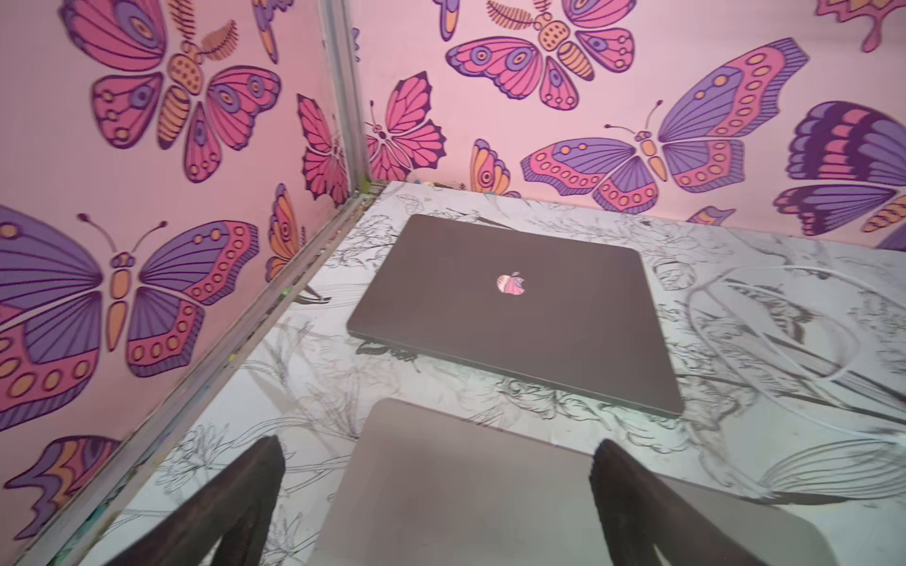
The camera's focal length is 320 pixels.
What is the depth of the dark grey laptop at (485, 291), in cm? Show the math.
Physical size ≈ 30.9 cm
Edges: (381, 265), (662, 336)
Size in the image = sqrt((662 - 381)^2 + (336 - 265)^2) = 290 px
Depth = focal length * physical size / size in the image = 320 * 30.9 / 290 = 34.1 cm
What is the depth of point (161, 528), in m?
0.06
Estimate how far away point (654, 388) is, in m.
0.27
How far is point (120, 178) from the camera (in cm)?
26.3
